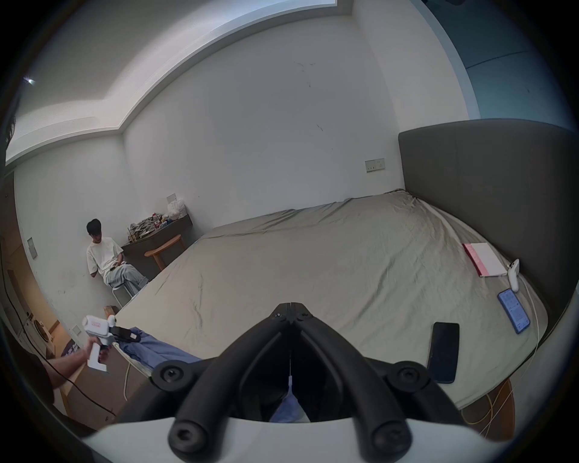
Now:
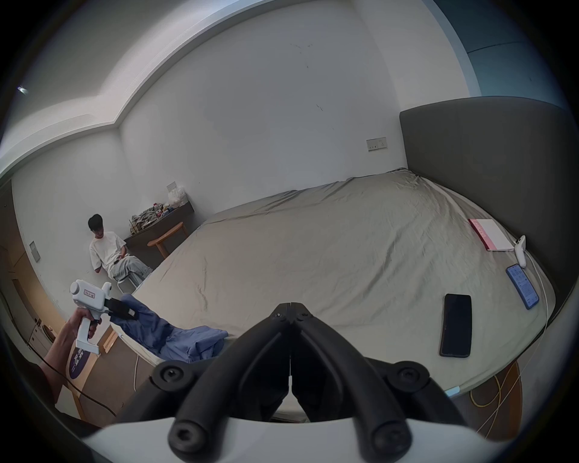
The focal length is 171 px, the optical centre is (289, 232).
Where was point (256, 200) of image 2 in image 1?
[254, 218]
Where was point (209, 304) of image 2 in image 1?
[204, 323]
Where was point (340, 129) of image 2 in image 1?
[339, 150]
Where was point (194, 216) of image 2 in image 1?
[192, 229]
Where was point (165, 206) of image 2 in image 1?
[164, 217]
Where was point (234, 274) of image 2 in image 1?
[229, 293]
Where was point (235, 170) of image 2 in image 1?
[234, 186]
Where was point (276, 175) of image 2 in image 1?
[275, 193]
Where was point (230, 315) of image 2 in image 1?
[225, 335]
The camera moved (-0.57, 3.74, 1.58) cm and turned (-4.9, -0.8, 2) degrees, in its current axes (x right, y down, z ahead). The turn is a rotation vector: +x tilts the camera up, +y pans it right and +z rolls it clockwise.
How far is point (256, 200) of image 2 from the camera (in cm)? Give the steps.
Match in image 1: (254, 218)
Lens distortion: small
Without the rotation = (254, 218) rotated by (4.9, 0.8, -2) degrees = (255, 204)
Disparity in y = 204 - 200 = 4 px, too small to triangulate
Estimated depth ≈ 160.4 cm
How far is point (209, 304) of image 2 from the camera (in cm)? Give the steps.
Match in image 1: (204, 323)
Lens distortion: too large to triangulate
Estimated depth ≈ 53.9 cm
